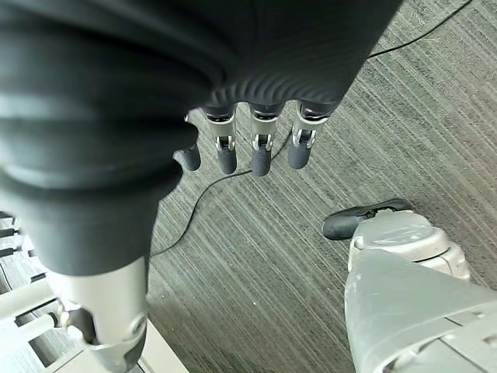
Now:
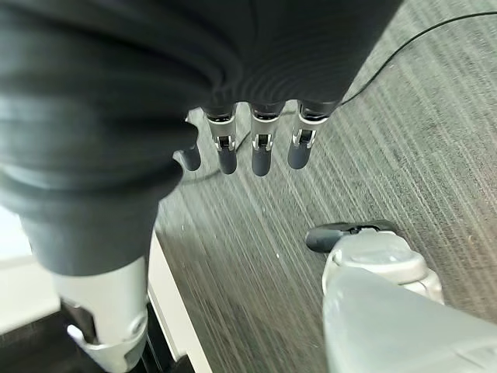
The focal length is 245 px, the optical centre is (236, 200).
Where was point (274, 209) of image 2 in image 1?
[240, 262]
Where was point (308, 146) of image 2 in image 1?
on the gripper
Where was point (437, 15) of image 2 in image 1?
hidden
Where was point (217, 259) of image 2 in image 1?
[201, 317]
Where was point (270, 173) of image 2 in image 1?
[228, 231]
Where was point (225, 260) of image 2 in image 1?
[209, 317]
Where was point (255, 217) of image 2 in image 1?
[226, 273]
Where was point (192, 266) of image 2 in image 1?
[181, 328]
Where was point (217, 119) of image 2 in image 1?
on the gripper
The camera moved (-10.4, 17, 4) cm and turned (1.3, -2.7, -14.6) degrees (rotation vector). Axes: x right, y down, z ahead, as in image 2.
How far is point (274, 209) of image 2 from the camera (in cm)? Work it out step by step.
In image 1: (240, 262)
Lens distortion: small
With the camera's turn undone = (240, 262) rotated by (-1.3, 2.7, 14.6) degrees = (235, 268)
Parallax in y = 268 - 209 = 59 px
Pixels from centre = 268 - 200 = 68 px
Depth = (focal length × move down - pixels from centre × move ahead) / parallax = (245 × 17 - 68 × 4) / 59 = (4165 - 272) / 59 = 3893 / 59 = 66.0 cm
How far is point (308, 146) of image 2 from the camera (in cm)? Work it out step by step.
In image 1: it moves with the camera, so can't triangulate
Depth by eye ≈ 16.5 cm
